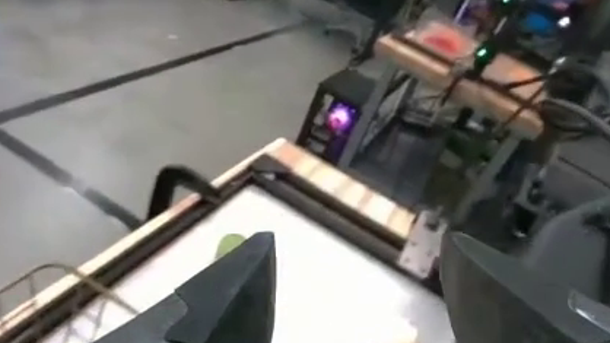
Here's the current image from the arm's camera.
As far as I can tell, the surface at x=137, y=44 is 3.06 m from the camera.
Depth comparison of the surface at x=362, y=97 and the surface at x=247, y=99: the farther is the surface at x=247, y=99.
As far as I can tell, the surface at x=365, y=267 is 0.74 m from the camera.
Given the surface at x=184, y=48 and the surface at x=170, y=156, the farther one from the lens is the surface at x=184, y=48.
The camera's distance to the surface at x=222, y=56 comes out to 3.40 m.
